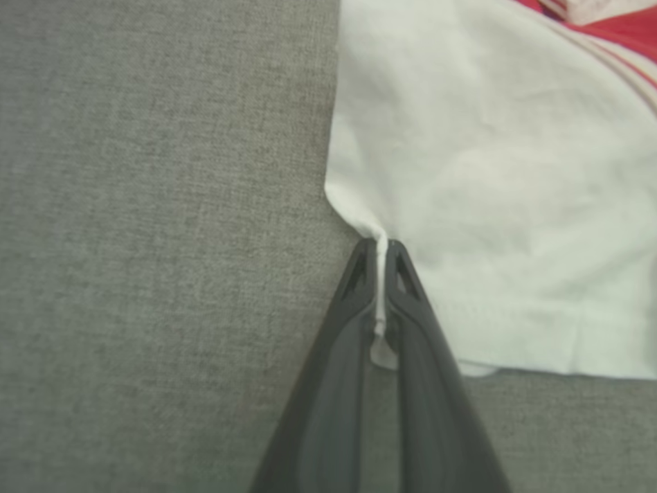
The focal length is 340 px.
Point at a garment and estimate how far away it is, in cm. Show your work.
Pixel: (516, 163)
Edge pixels: (547, 370), (555, 21)
Size in the image = √((555 − 547)² + (370 − 21)²) = 349 px
Actual size ≈ 9.7 cm
Distance = focal length × actual size / size in the image = 340 × 9.7 / 349 = 9.4 cm
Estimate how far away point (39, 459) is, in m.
0.071
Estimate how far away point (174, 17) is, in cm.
11.4
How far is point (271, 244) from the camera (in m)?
0.093
